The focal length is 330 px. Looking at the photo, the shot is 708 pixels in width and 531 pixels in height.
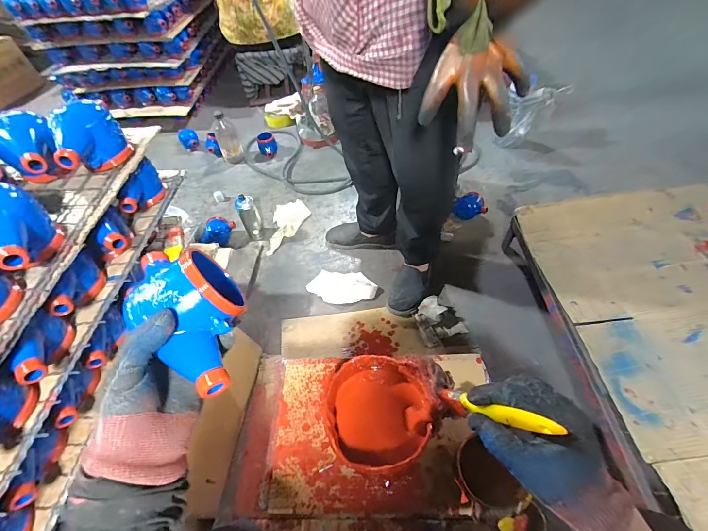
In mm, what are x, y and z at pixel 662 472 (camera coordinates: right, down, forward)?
(571, 384, 608)

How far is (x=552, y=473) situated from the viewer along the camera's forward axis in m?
0.264

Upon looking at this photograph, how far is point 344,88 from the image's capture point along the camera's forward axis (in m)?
0.731

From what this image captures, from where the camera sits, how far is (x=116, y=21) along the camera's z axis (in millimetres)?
1470

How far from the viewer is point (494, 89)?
36.4 cm

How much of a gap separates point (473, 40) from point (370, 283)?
2.540 feet

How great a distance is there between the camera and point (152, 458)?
25.2 cm

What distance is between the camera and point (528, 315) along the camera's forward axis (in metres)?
0.926

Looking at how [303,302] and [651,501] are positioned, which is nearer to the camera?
[651,501]

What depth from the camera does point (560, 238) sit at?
95.7 cm

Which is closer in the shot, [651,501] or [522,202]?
[651,501]

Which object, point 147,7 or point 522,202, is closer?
point 522,202

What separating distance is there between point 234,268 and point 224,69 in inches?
70.58

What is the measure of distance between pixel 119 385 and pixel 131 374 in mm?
10

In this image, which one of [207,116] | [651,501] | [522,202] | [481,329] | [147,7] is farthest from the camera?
[207,116]

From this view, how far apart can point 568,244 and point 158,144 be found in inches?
73.98

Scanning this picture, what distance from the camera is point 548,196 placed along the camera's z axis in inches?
47.69

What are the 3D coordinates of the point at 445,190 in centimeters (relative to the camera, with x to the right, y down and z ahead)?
(20.5, -17.0, 73.9)

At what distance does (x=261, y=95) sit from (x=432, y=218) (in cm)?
156.1

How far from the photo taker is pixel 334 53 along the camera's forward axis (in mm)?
521

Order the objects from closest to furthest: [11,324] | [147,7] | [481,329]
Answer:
[11,324] < [481,329] < [147,7]

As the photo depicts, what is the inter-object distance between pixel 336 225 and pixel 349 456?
86.3 centimetres

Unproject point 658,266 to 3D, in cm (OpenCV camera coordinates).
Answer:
(81.3, 0.2, 87.8)
